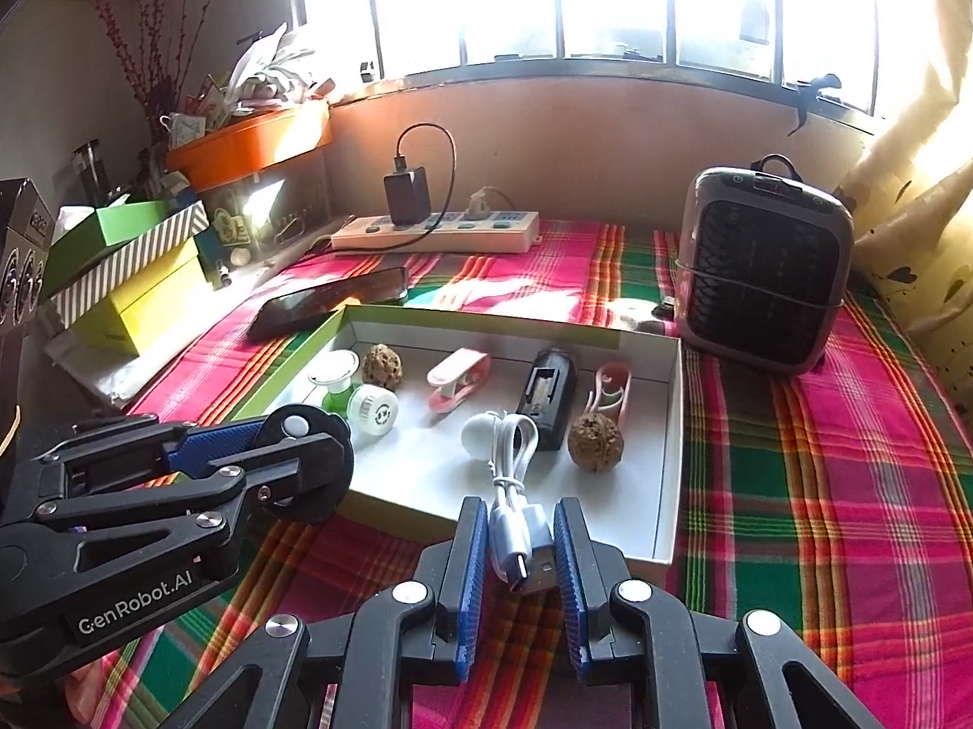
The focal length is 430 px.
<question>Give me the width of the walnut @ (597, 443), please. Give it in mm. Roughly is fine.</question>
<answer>28</answer>
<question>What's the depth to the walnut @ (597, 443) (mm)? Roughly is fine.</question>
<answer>201</answer>
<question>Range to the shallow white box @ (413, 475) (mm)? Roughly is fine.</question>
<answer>221</answer>
